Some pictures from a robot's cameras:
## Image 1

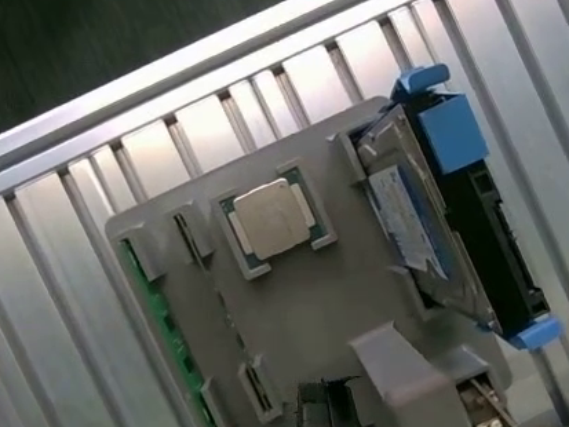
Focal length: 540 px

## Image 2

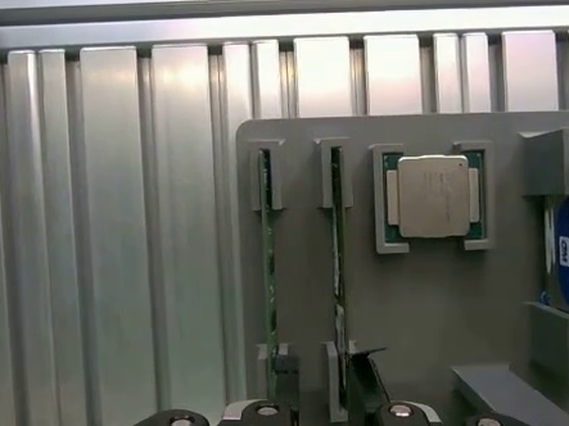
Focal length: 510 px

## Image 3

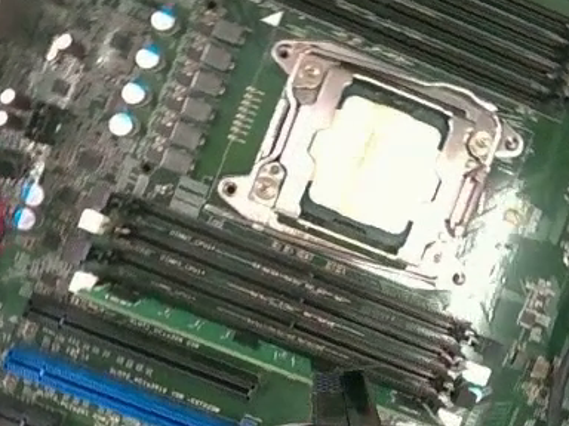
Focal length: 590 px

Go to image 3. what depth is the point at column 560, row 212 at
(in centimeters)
Roughly 22 cm.

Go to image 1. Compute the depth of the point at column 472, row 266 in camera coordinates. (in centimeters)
Its depth is about 21 cm.

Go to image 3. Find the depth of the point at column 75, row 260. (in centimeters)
Maybe 22 cm.

